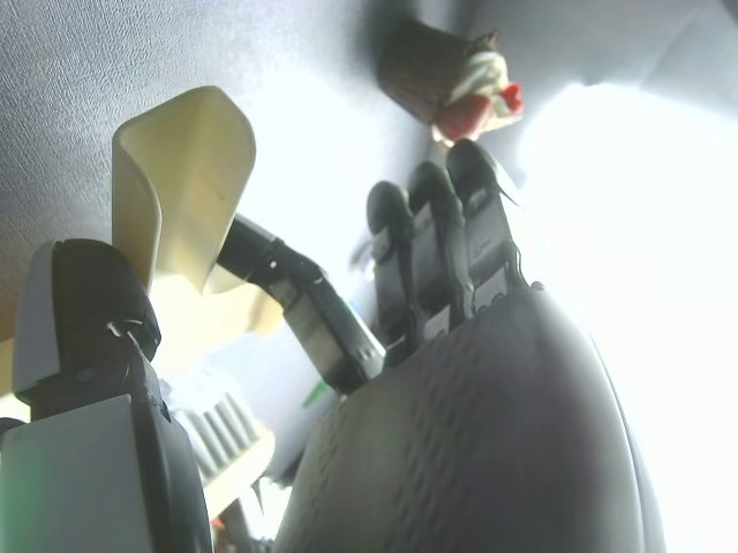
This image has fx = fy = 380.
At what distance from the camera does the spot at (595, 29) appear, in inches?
9.0 in
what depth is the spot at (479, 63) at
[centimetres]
20.1 cm
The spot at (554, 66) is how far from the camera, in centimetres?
25.7 cm
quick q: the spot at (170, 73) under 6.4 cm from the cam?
No
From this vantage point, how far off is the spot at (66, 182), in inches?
5.0 in
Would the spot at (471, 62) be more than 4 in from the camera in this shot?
Yes
